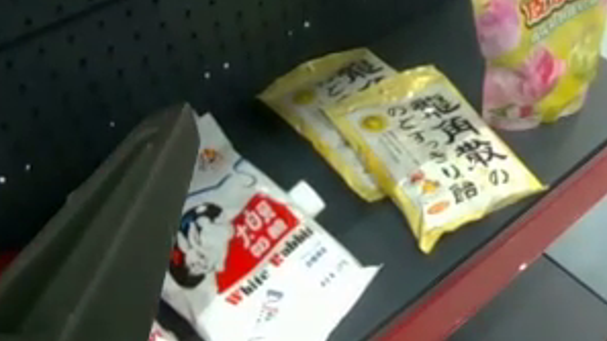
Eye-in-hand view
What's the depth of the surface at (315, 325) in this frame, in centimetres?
51.3 centimetres from the camera.
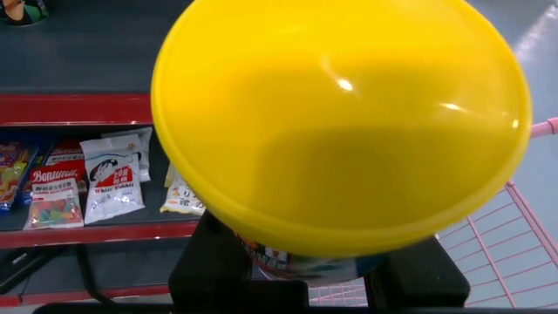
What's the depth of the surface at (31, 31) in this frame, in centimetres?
43.9 centimetres from the camera.
